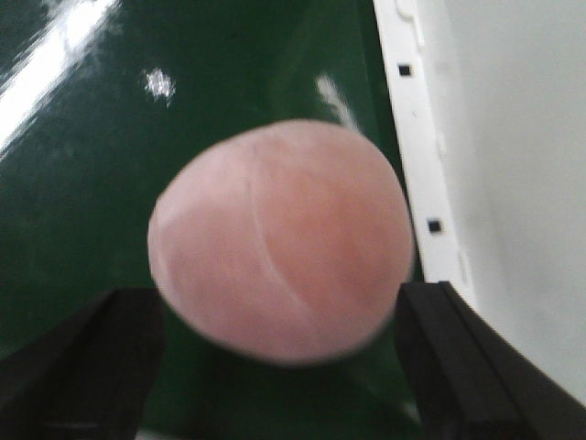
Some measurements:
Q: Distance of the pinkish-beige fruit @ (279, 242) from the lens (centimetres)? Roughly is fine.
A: 15 centimetres
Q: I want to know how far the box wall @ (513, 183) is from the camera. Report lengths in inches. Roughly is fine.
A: 7 inches
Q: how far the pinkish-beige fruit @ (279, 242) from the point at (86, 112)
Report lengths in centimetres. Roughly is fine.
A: 13 centimetres
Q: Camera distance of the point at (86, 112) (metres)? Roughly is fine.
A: 0.22 metres
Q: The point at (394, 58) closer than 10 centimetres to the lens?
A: no
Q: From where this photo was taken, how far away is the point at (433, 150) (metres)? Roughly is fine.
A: 0.22 metres
